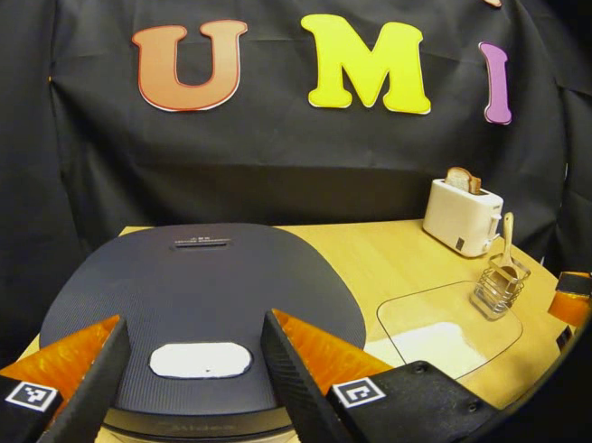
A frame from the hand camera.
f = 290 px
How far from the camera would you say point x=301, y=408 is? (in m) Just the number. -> 0.085
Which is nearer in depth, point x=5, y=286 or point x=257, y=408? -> point x=257, y=408
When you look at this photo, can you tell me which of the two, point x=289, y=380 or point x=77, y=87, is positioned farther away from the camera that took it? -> point x=77, y=87
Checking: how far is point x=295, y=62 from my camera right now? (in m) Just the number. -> 0.611
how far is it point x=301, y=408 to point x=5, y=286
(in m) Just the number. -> 0.871
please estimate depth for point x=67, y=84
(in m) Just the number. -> 0.511
